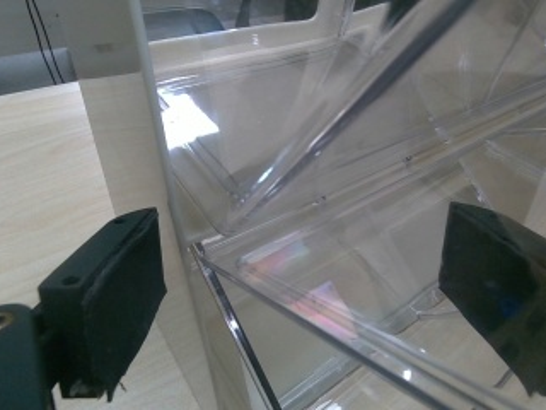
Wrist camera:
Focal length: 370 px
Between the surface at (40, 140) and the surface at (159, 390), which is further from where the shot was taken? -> the surface at (40, 140)
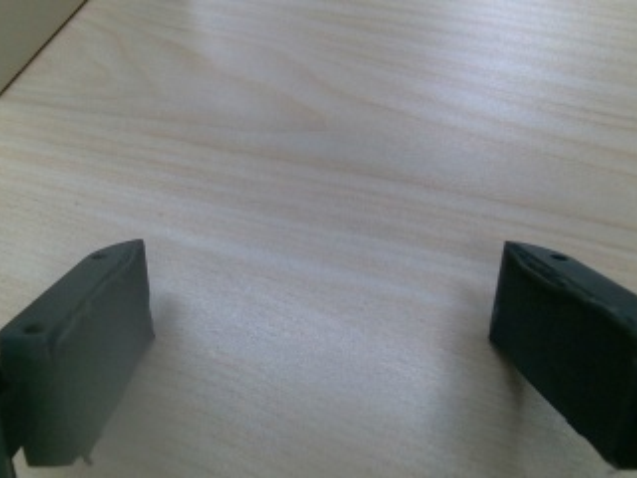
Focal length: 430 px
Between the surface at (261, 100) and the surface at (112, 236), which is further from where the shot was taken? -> the surface at (261, 100)
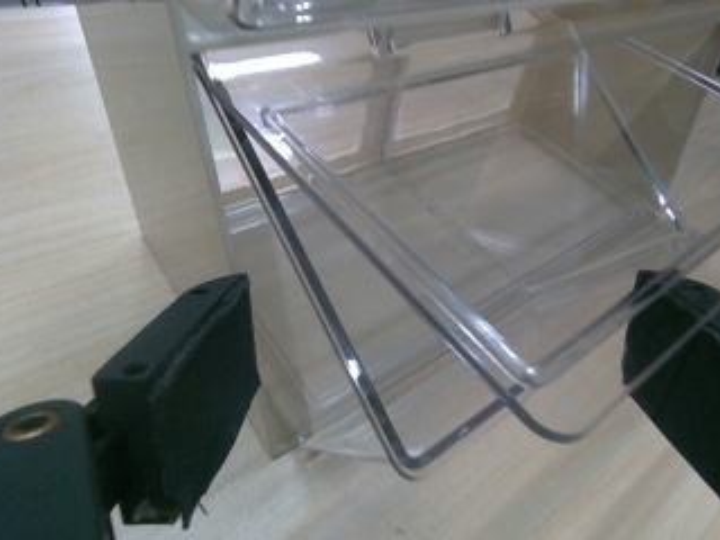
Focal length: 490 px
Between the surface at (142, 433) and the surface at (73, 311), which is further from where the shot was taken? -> the surface at (73, 311)
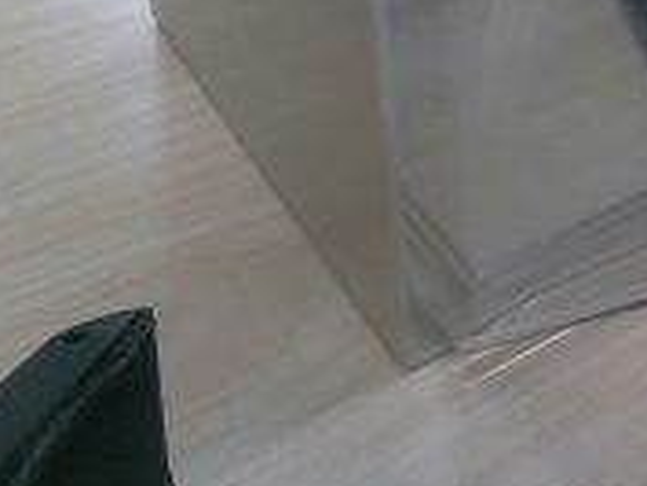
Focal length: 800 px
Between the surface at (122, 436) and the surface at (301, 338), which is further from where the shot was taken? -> the surface at (301, 338)
